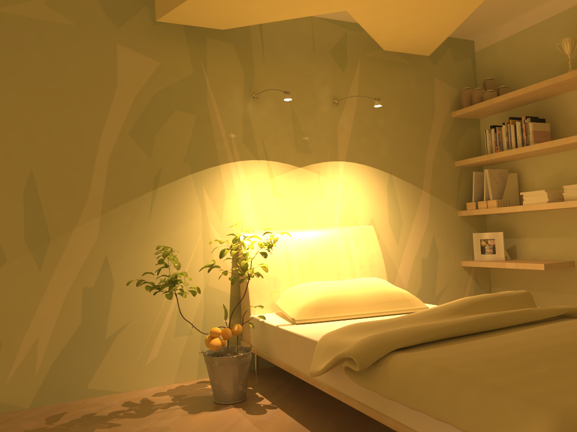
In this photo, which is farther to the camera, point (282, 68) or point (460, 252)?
point (460, 252)

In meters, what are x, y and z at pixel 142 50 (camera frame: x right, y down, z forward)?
(-0.89, -1.01, 3.04)

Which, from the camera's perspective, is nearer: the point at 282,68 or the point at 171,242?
the point at 171,242

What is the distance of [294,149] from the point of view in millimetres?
3429

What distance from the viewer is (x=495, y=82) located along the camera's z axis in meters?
3.89

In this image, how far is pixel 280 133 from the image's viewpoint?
11.1 ft

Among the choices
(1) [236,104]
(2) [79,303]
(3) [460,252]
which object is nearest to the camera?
(2) [79,303]

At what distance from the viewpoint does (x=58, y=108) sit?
282cm

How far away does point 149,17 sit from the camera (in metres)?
3.07

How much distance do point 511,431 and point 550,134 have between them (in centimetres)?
293

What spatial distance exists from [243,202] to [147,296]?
835 millimetres

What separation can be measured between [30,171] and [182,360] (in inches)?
55.1

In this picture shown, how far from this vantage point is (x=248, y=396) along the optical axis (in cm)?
269

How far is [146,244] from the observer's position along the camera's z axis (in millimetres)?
2983

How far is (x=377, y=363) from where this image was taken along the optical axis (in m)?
1.72

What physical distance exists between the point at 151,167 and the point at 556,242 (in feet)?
9.27

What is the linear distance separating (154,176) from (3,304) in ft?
3.51

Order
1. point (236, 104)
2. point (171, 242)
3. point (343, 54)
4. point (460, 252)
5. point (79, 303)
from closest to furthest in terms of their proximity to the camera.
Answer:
1. point (79, 303)
2. point (171, 242)
3. point (236, 104)
4. point (343, 54)
5. point (460, 252)

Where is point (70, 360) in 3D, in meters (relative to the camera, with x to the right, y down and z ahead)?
(-1.21, 0.81, 2.78)

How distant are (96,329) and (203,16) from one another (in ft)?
6.25

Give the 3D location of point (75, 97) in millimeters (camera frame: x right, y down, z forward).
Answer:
(-1223, -680, 2865)

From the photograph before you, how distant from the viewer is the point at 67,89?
9.34ft

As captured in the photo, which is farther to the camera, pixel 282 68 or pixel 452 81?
pixel 452 81
